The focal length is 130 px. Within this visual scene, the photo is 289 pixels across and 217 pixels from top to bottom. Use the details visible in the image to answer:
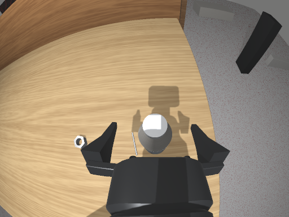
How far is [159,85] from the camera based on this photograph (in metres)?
0.37

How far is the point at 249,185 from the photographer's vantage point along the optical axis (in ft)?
2.99

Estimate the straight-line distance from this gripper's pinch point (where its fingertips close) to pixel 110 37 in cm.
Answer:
50.8

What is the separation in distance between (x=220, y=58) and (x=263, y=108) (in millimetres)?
952

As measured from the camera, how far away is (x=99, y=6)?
0.44 m

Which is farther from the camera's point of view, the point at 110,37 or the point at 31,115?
the point at 110,37

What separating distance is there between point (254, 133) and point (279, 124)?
619 mm

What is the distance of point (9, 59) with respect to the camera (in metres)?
0.56

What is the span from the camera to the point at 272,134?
1079 mm

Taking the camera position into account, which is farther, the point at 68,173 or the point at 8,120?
the point at 8,120

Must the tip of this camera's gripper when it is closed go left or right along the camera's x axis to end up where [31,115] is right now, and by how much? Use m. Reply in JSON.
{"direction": "left", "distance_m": 0.464}

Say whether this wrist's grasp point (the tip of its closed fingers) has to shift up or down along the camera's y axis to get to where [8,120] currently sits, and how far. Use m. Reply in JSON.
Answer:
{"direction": "down", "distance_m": 0.042}

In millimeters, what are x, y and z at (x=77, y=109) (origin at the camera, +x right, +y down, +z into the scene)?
(-208, 3, 364)

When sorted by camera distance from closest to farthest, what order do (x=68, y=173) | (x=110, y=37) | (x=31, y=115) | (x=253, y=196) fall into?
(x=68, y=173)
(x=31, y=115)
(x=110, y=37)
(x=253, y=196)

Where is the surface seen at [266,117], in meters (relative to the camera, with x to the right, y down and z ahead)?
(1.633, 0.117, 1.181)

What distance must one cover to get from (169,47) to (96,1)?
1.330ft

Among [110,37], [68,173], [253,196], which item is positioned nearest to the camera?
[68,173]

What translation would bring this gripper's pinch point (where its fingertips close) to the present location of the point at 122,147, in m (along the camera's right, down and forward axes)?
(-0.067, 0.078, 0.172)

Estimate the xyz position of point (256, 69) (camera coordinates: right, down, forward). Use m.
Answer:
(1.839, -0.635, 1.483)

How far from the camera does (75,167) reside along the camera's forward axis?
29.3 centimetres

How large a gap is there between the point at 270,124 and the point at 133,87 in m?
1.90

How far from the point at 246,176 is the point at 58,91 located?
1.74 metres

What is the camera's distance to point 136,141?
0.31m

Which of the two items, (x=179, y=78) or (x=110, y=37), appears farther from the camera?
(x=110, y=37)

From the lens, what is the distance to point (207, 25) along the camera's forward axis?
77.49 inches

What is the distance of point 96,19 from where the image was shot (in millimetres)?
508

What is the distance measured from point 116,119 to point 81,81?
20.3 centimetres
